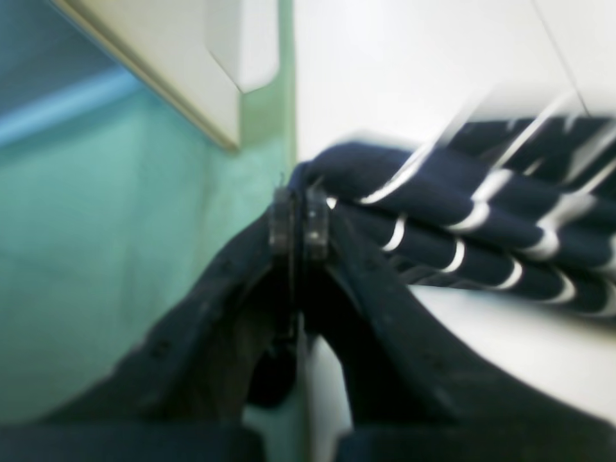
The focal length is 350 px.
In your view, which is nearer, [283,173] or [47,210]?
[283,173]

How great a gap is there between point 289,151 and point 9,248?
0.620 m

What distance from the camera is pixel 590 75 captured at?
0.334 m

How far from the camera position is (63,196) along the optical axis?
0.648 meters

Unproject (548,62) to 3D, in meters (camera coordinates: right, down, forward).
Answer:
(0.243, -0.170, 0.354)

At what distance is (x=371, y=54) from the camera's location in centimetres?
45.2

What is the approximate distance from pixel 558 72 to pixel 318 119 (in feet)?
0.845

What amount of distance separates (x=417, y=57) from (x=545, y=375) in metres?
0.359

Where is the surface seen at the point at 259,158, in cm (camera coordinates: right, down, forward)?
(-6.5, -9.8, 47.0)

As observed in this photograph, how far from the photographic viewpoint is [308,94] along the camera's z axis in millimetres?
474

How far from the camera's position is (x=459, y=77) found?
390 mm

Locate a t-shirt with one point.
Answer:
(527, 219)

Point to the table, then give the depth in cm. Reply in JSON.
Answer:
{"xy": [430, 77], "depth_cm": 40.5}

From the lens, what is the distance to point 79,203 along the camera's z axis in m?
0.618

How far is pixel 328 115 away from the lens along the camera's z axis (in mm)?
449

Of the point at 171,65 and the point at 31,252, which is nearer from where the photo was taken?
the point at 171,65

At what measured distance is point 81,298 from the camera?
1.750 feet

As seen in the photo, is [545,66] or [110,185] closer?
[545,66]

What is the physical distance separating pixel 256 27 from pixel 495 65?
372 mm
